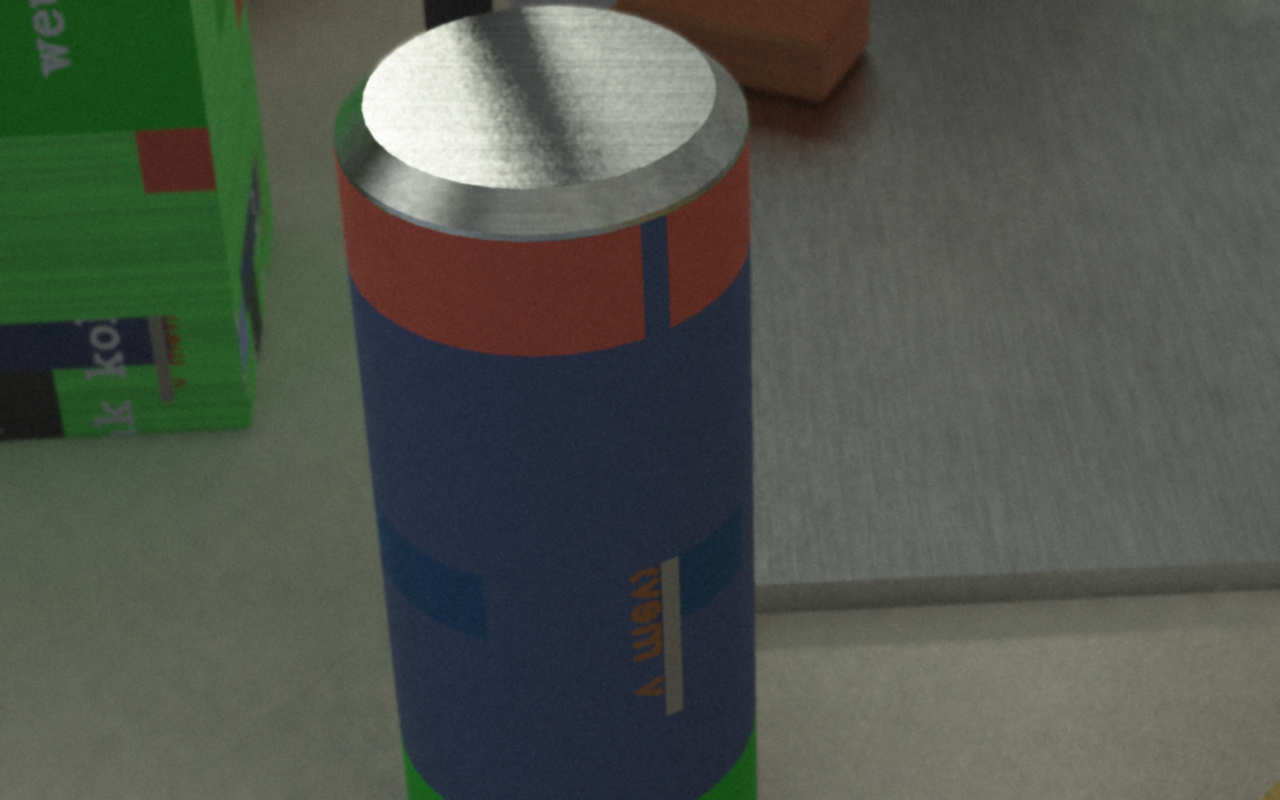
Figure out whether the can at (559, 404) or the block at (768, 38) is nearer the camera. In this photo, of the block at (768, 38) and the can at (559, 404), the one closer to the camera is the can.
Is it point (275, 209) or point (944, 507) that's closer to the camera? Of point (275, 209) and point (944, 507), the shallower in depth is point (944, 507).
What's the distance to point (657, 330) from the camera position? The depth at point (657, 330) is 14.3 inches.
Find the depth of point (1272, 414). Along the camera's viewing axis, point (1272, 414) is 20.4 inches out.
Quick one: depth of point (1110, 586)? The distance between the camera and point (1110, 586) comes out to 19.2 inches.
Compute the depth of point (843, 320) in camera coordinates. Point (843, 320) appears at a camera distance of 21.5 inches.
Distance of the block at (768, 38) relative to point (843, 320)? Between point (843, 320) and the block at (768, 38), the distance is 3.4 inches.
